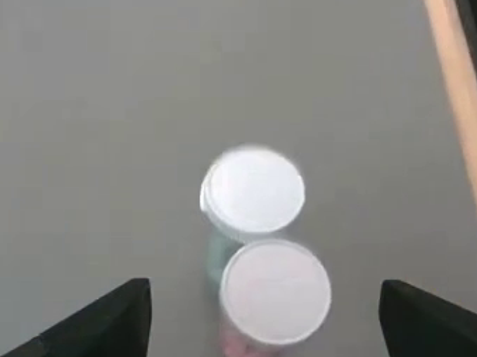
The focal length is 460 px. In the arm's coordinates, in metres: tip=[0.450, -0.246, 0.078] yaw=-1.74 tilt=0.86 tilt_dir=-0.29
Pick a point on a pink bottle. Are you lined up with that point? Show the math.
Pink bottle: pixel (273, 301)
Going straight down, the gripper lands at: (268, 298)
Error right in the picture ~ 0.000 m
Error up in the picture ~ -0.002 m
Picture right, in the arm's axes = (cos(yaw), sin(yaw)) = (cos(-1.74), sin(-1.74)) = (-0.168, -0.986)
Picture up, in the arm's axes = (-sin(yaw), cos(yaw)) = (0.986, -0.168)
Move = error right * picture right + error up * picture up = 0.000 * (-0.168, -0.986) + (-0.002) * (0.986, -0.168) = (-0.002, 0.000) m
Target = tip + move = (0.450, -0.246) + (-0.002, 0.000) = (0.448, -0.246) m
Length of the move = sqrt((-0.002)**2 + 0.000**2) = 0.002 m
Lined up (within 0.02 m)? 0.002 < 0.02, so yes
